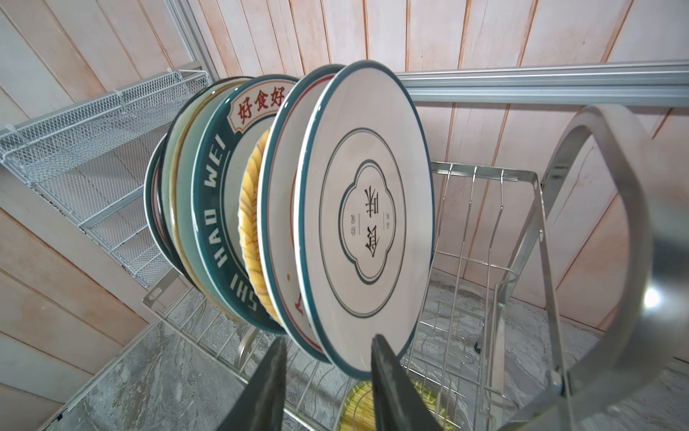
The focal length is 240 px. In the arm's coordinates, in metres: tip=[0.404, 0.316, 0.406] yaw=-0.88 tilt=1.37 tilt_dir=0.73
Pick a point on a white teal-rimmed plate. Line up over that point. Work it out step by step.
White teal-rimmed plate: pixel (364, 217)
Going straight down, the gripper lands: below the picture
Error right in the picture ≈ 0.025 m
Error up in the picture ≈ 0.085 m
Picture right, in the arm's axes = (cos(yaw), sin(yaw)) = (cos(-0.88), sin(-0.88)) = (0.637, -0.771)
Picture up, in the arm's axes = (-sin(yaw), cos(yaw)) = (0.771, 0.637)
Move = error right × picture right + error up × picture up = 0.025 × (0.637, -0.771) + 0.085 × (0.771, 0.637) = (0.081, 0.035) m
Goal = tip + move = (0.404, 0.316) + (0.081, 0.035) = (0.485, 0.351) m
Length of the move = √(0.081² + 0.035²) = 0.088 m
Already lined up (within 0.02 m)? 0.088 ≥ 0.02, so no
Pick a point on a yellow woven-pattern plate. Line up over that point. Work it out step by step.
Yellow woven-pattern plate: pixel (249, 183)
Going straight down, the gripper lands: below the picture
Error right in the picture ≈ -0.041 m
Error up in the picture ≈ 0.085 m
Picture right, in the arm's axes = (cos(yaw), sin(yaw)) = (cos(-0.88), sin(-0.88)) = (0.637, -0.771)
Picture up, in the arm's axes = (-sin(yaw), cos(yaw)) = (0.771, 0.637)
Move = error right × picture right + error up × picture up = -0.041 × (0.637, -0.771) + 0.085 × (0.771, 0.637) = (0.039, 0.086) m
Goal = tip + move = (0.404, 0.316) + (0.039, 0.086) = (0.443, 0.402) m
Length of the move = √(0.039² + 0.086²) = 0.094 m
Already lined up (within 0.02 m)? 0.094 ≥ 0.02, so no
